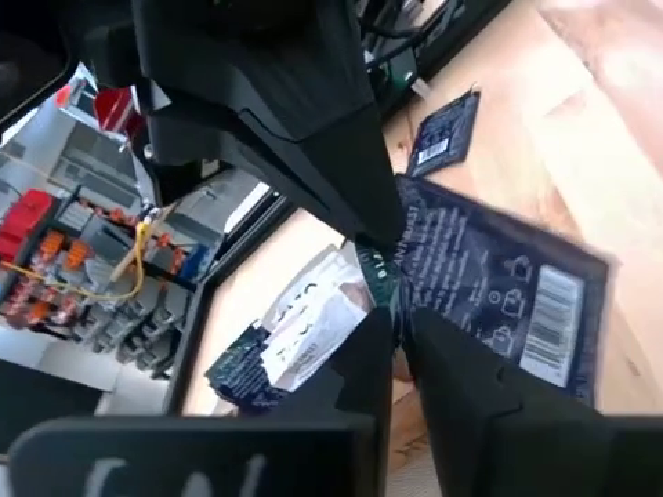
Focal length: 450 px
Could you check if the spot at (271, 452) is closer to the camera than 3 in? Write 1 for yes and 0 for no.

1

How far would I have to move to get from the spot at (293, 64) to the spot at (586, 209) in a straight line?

I'd say 6.8 in.

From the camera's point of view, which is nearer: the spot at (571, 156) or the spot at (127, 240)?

the spot at (571, 156)

